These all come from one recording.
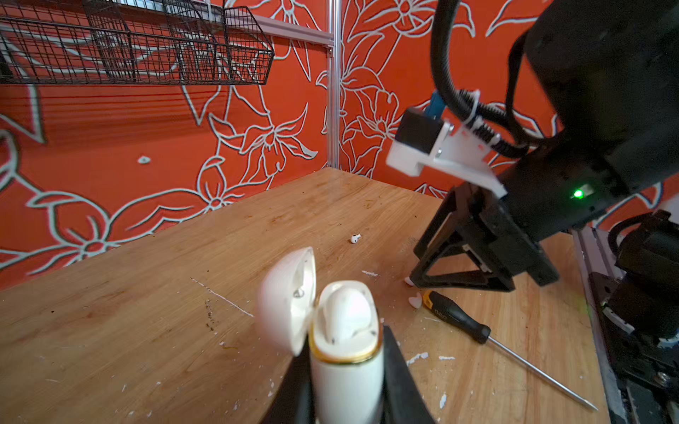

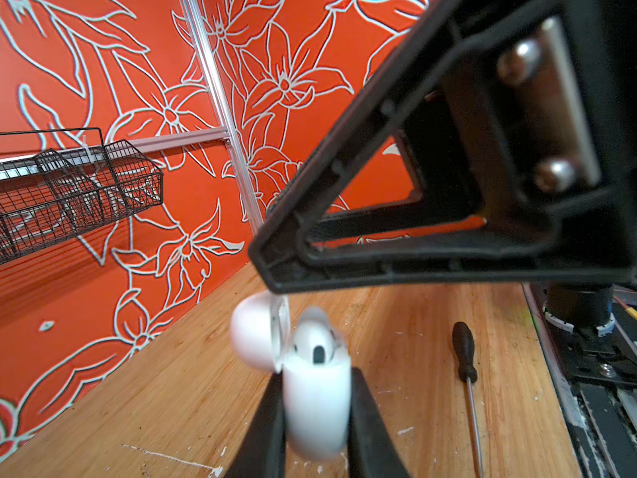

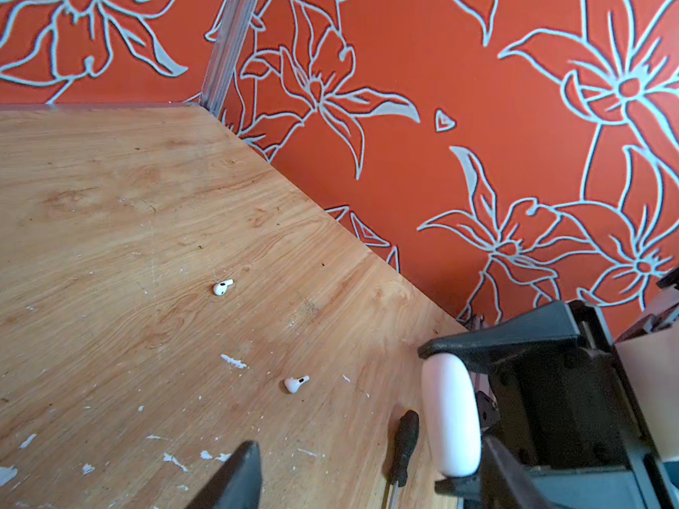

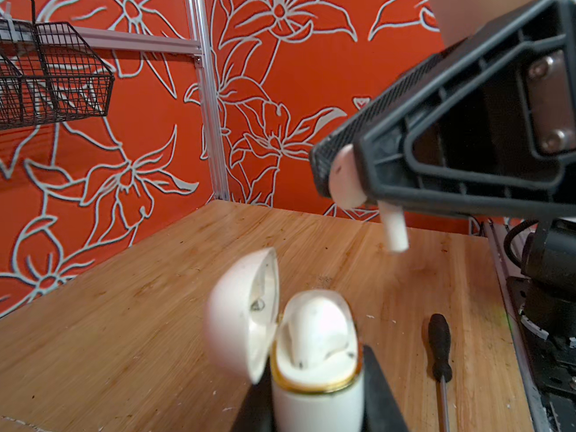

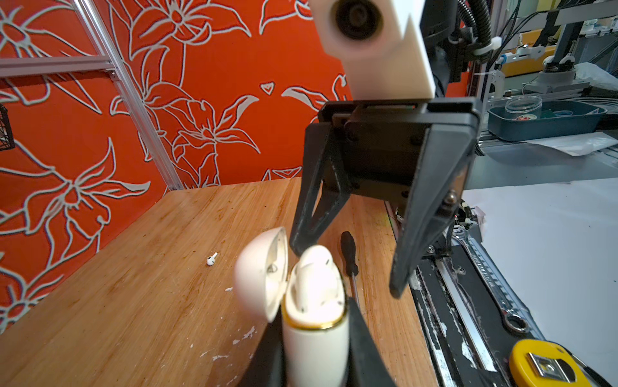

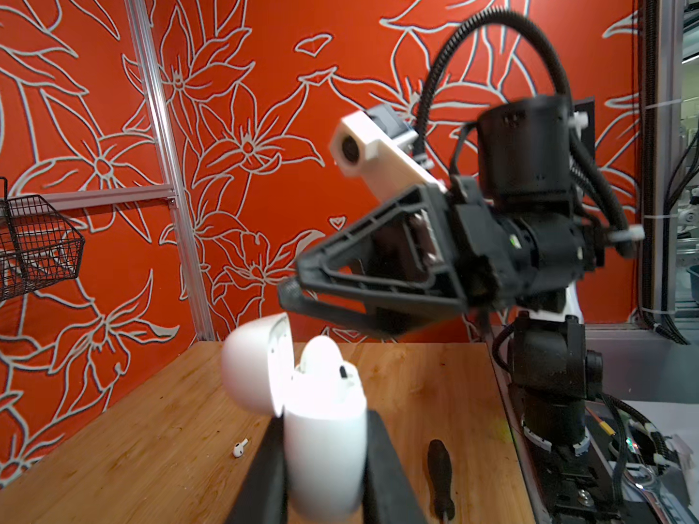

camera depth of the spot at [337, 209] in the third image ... 77.6cm
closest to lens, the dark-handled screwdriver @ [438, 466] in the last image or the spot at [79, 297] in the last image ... The dark-handled screwdriver @ [438, 466] in the last image
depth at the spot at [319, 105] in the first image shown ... 83.7cm
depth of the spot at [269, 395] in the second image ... 8.0cm
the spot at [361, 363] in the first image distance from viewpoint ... 6.1cm
